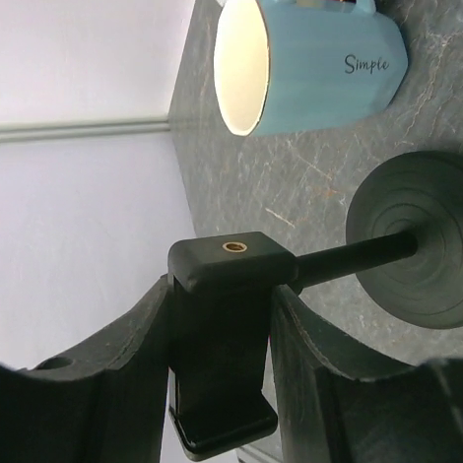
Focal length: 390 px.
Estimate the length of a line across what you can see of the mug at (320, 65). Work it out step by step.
Actual span ≈ 12.6 cm
Endpoints: (214, 65), (407, 65)
Apparent span = 407 − 214 = 193 px
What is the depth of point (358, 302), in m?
0.340
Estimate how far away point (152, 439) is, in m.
0.093
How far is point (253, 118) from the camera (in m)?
0.237
